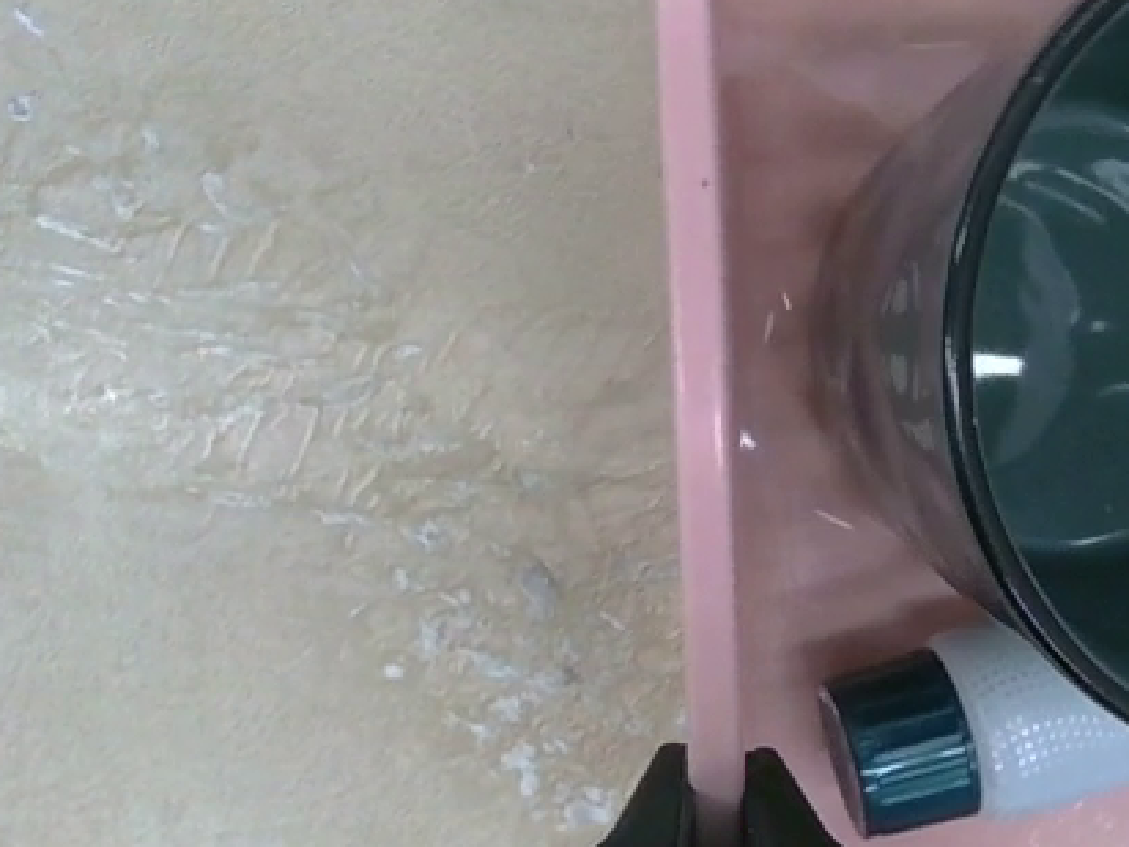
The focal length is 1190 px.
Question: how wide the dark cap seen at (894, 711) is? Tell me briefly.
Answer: I'd put it at 22 mm.

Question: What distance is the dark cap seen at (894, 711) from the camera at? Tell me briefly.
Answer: It's roughly 191 mm from the lens.

